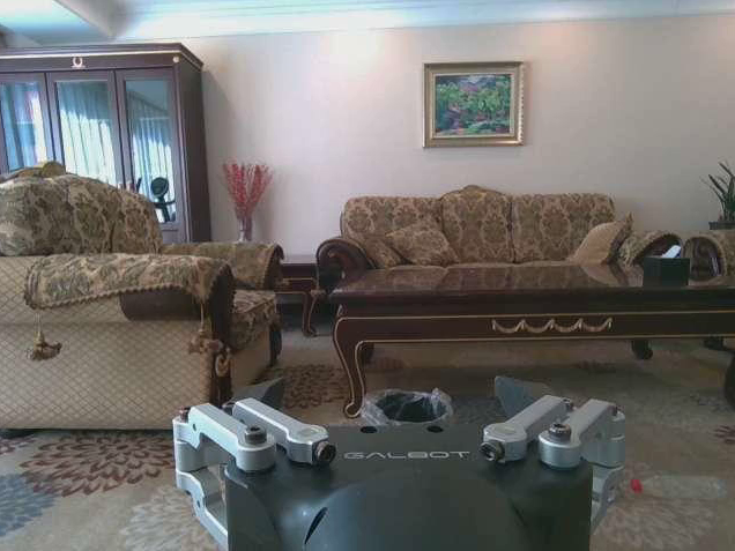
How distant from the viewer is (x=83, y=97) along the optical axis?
3.460 meters

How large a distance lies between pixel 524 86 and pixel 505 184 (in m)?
0.794

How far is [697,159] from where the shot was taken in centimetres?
369.2

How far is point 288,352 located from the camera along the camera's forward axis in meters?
2.782

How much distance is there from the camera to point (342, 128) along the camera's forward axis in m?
3.794

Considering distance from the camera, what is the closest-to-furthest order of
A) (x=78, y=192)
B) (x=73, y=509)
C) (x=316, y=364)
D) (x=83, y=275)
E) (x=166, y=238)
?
1. (x=73, y=509)
2. (x=83, y=275)
3. (x=78, y=192)
4. (x=316, y=364)
5. (x=166, y=238)

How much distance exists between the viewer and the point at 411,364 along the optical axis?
2501 mm

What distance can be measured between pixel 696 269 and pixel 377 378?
206.8 centimetres

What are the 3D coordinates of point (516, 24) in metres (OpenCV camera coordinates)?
(1.189, -2.007, 3.643)

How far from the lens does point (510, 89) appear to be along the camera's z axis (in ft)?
12.088

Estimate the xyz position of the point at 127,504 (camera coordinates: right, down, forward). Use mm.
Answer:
(-688, 658, 1288)

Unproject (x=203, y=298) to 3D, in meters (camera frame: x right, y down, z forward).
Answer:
(-0.529, 0.076, 1.474)

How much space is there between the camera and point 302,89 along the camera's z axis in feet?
12.378

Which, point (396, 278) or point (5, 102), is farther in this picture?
point (5, 102)

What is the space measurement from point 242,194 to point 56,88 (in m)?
1.576

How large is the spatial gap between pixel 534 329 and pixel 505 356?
2.918ft

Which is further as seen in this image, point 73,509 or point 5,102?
point 5,102

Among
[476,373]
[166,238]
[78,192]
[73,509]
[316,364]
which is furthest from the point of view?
[166,238]

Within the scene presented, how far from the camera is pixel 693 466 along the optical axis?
140.8 cm

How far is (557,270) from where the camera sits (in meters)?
2.341

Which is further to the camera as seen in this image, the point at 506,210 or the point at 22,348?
the point at 506,210

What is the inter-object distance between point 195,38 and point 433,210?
242.9cm

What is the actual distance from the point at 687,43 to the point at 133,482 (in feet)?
15.265
